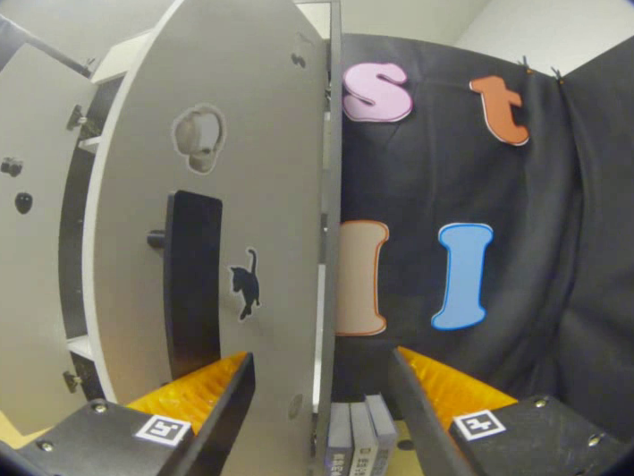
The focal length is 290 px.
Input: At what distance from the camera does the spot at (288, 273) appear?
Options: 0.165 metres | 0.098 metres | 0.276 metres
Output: 0.276 metres
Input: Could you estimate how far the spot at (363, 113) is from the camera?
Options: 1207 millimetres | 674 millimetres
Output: 674 millimetres
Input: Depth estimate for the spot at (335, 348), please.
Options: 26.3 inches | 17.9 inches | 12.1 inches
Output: 26.3 inches
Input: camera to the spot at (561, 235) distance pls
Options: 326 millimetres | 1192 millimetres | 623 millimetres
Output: 623 millimetres
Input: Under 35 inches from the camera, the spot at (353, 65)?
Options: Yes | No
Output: Yes
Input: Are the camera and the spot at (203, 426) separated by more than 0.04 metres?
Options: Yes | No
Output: Yes
